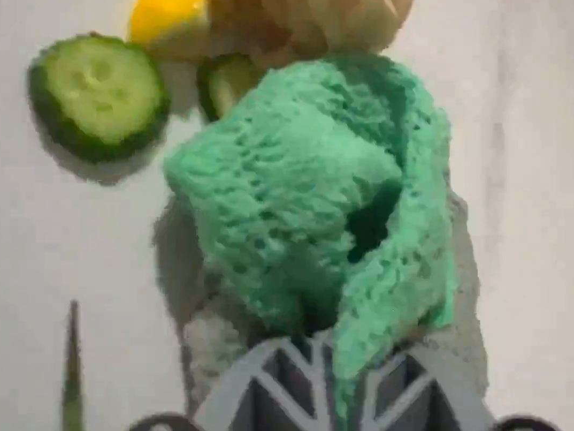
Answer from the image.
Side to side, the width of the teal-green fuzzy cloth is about 0.061 meters.
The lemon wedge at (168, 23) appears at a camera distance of 0.110 meters.
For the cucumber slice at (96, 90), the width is 0.026 meters.
